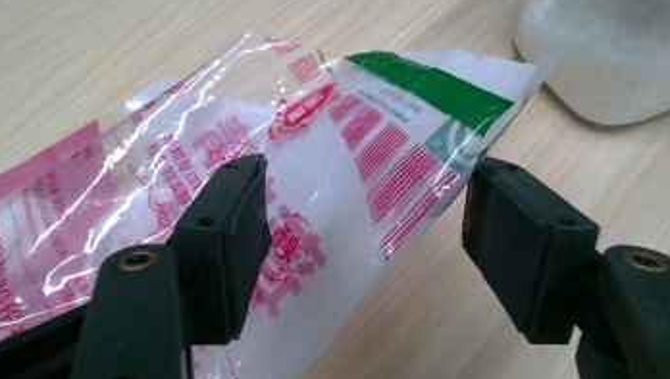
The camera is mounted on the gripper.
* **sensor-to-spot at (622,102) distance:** 159 mm
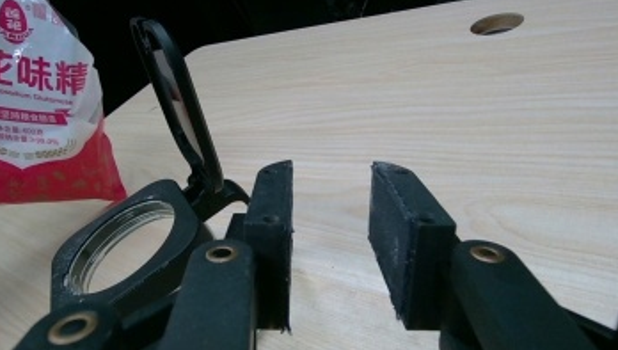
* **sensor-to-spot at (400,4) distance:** 1835 mm
